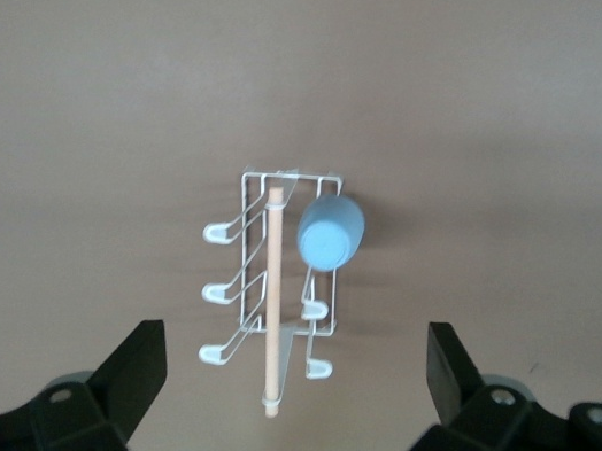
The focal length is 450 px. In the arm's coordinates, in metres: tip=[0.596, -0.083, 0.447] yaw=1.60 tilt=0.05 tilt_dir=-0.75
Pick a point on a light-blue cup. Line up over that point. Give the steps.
Light-blue cup: at (332, 222)
Where the gripper would land: (328, 185)
Gap right in the picture ≈ 0.008 m
Gap up in the picture ≈ -0.017 m
Picture right, in the arm's axes = (cos(yaw), sin(yaw)) = (cos(1.60), sin(1.60)) = (-0.029, 1.000)
Picture up, in the arm's axes = (-sin(yaw), cos(yaw)) = (-1.000, -0.029)
Move = gap right × picture right + gap up × picture up = 0.008 × (-0.029, 1.000) + (-0.017) × (-1.000, -0.029) = (0.017, 0.008) m
New position = tip + move = (0.596, -0.083) + (0.017, 0.008) = (0.613, -0.075) m
Distance to move = √(0.017² + 0.008²) = 0.019 m
Already lined up (within 0.02 m)? 0.019 < 0.02, so yes
